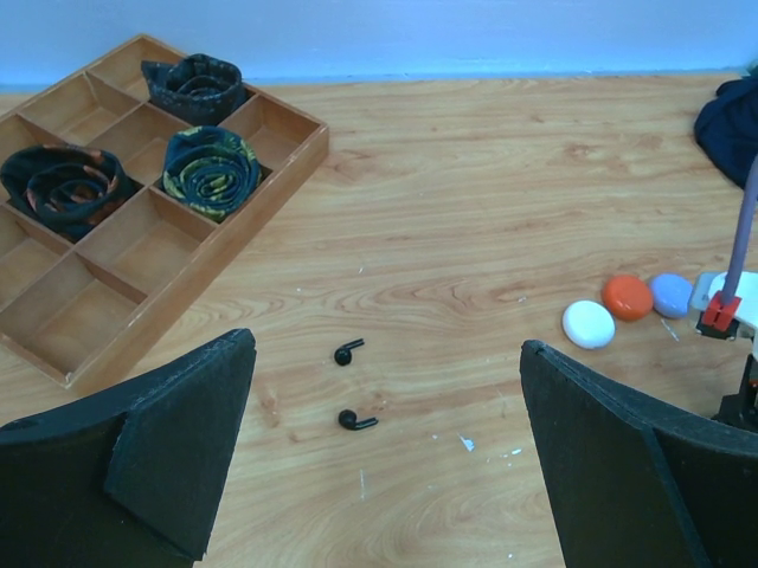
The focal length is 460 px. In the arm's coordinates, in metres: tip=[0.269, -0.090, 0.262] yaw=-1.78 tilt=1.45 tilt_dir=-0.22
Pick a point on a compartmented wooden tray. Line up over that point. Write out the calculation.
Compartmented wooden tray: at (88, 302)
Going straight down, the gripper lands at: (350, 487)
Gap right in the picture ≈ -0.242 m
Gap up in the picture ≈ 0.140 m
Picture right, in the arm's axes = (cos(yaw), sin(yaw)) = (cos(-1.78), sin(-1.78)) = (-0.208, -0.978)
Picture up, in the arm's axes = (-sin(yaw), cos(yaw)) = (0.978, -0.208)
Move = gap right × picture right + gap up × picture up = -0.242 × (-0.208, -0.978) + 0.140 × (0.978, -0.208) = (0.187, 0.208) m
Target = tip + move = (0.269, -0.090) + (0.187, 0.208) = (0.456, 0.118) m
Length of the move = √(0.187² + 0.208²) = 0.280 m
Lined up before moving (within 0.02 m)? 0.280 ≥ 0.02, so no
